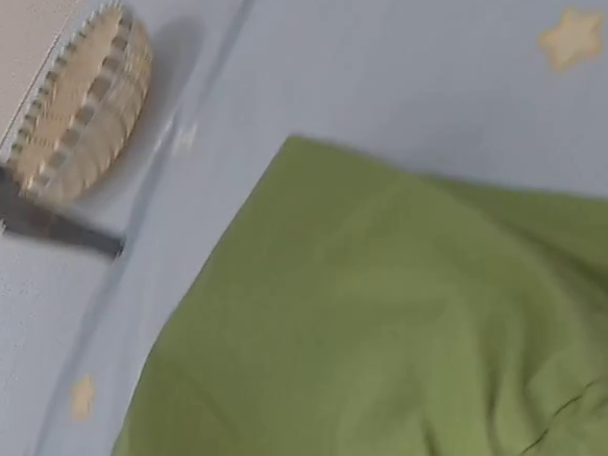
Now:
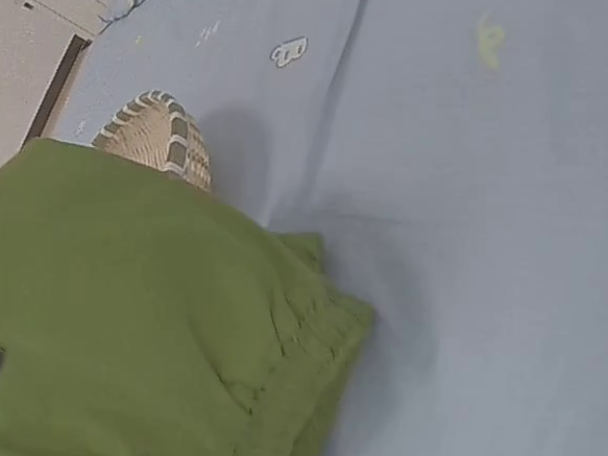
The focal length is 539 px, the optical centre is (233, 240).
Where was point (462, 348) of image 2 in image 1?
hidden
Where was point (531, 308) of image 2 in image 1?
[346, 134]
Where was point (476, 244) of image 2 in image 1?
[319, 94]
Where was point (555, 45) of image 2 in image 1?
out of view
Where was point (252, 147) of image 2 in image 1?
[187, 48]
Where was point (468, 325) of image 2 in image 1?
hidden
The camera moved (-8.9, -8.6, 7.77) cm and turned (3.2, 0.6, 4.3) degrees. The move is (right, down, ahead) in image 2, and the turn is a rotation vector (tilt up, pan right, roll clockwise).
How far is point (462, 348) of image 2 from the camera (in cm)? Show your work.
Same point in image 1: hidden, so can't triangulate
Estimated depth ≈ 27.3 cm
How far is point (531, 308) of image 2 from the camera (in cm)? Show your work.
Same point in image 1: (346, 134)
Lens distortion: too large to triangulate
Estimated depth ≈ 25.1 cm
